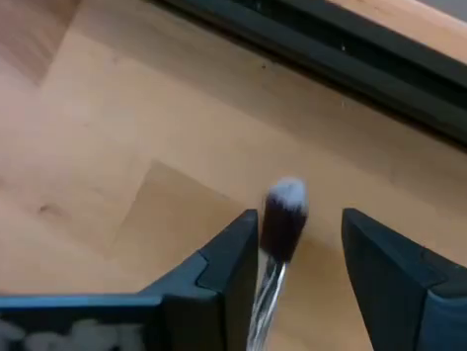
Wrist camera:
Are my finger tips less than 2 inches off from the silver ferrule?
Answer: yes
